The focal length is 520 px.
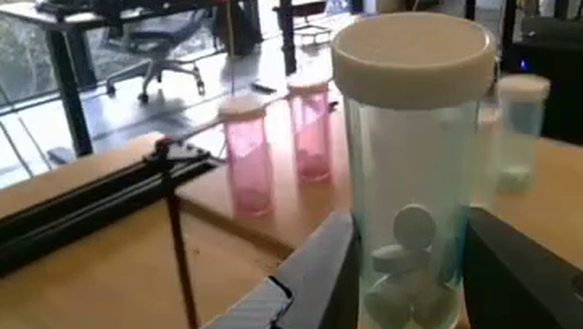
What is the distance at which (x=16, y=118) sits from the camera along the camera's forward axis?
3362 millimetres

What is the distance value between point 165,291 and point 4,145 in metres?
2.984

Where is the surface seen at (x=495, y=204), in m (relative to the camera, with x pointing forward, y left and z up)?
(0.270, -0.110, -0.021)

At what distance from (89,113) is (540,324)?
11.638ft

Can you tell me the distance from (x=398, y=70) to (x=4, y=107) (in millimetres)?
3878

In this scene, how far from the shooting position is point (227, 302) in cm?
45.0

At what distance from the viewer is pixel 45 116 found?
3.339 meters

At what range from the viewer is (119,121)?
321.7cm

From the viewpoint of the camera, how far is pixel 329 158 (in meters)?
0.322

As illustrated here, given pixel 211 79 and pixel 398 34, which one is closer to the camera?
pixel 398 34

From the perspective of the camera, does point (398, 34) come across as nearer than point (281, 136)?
Yes

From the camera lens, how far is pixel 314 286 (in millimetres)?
72

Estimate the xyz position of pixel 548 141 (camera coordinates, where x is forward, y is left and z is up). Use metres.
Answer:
(0.338, -0.177, 0.016)

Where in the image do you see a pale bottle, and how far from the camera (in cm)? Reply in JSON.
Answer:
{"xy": [409, 165], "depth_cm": 8.3}

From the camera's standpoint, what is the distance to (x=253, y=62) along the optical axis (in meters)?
4.044

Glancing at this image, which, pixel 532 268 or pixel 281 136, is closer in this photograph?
pixel 532 268

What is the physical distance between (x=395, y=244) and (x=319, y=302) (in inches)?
1.20

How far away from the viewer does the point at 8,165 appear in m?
2.841
